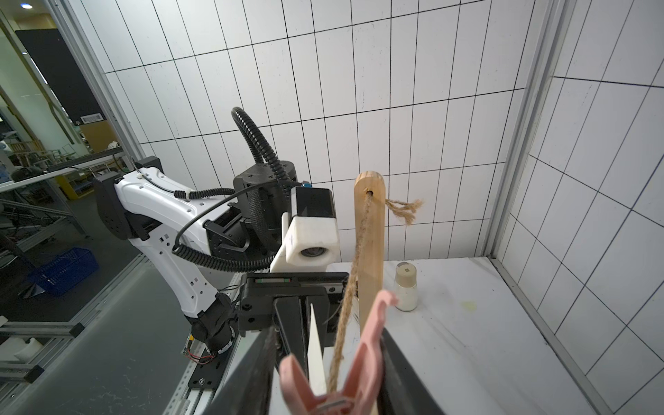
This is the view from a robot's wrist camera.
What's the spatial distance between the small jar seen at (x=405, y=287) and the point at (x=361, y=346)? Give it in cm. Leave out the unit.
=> 53.3
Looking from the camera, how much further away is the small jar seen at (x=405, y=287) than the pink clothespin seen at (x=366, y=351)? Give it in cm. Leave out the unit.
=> 48.4
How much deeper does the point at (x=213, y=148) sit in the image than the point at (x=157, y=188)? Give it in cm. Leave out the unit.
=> 28.5
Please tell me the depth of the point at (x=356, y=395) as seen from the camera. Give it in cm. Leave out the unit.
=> 7.7
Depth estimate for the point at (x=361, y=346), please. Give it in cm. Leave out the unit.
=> 8.6
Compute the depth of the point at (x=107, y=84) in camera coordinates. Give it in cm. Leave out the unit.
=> 58.4
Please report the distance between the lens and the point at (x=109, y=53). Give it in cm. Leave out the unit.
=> 55.4
